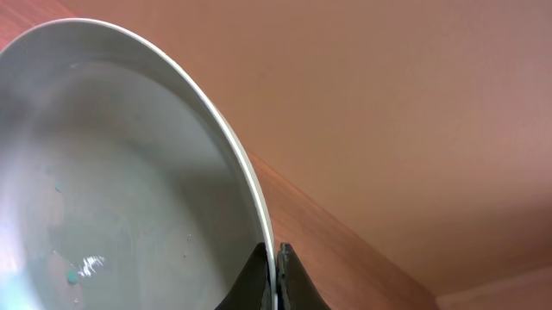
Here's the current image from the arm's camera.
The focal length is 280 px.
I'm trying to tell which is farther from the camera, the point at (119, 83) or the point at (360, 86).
the point at (360, 86)

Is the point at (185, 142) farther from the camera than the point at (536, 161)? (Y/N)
N

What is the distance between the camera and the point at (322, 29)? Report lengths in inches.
18.3 in

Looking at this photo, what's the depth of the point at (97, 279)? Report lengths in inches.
5.4 in

